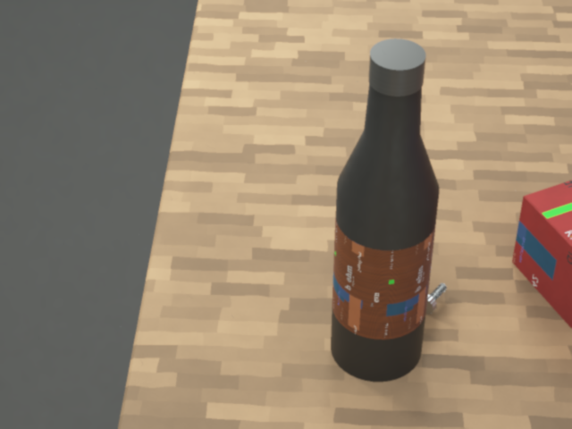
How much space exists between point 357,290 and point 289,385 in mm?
88

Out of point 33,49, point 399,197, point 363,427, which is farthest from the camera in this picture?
point 33,49

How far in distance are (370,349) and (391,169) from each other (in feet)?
0.45

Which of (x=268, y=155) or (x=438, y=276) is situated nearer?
(x=438, y=276)

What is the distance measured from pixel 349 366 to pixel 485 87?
13.49 inches

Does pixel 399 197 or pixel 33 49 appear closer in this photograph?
pixel 399 197

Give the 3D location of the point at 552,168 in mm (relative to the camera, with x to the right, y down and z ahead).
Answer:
(206, -36, 956)

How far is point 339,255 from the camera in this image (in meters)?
0.74

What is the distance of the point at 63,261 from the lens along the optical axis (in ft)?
6.91

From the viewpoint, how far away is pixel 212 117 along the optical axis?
1004 millimetres

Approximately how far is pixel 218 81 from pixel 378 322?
35.5 cm

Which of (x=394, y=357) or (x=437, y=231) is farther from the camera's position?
(x=437, y=231)

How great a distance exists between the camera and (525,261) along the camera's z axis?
85.8 cm

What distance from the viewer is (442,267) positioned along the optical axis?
0.87 metres

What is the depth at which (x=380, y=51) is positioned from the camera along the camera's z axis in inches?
26.16

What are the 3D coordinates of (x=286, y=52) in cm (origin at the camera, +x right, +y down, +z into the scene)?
(0.0, -14.1, 107.5)

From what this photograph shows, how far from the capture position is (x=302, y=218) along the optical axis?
0.91m

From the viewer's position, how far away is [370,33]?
109.8 cm

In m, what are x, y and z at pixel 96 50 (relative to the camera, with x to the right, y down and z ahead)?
(-0.397, -0.343, 2.586)

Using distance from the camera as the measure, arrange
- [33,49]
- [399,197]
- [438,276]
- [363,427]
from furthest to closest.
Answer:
[33,49] → [438,276] → [363,427] → [399,197]

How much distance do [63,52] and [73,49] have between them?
2.3 cm

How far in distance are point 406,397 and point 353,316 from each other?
67 millimetres

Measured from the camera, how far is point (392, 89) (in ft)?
2.17
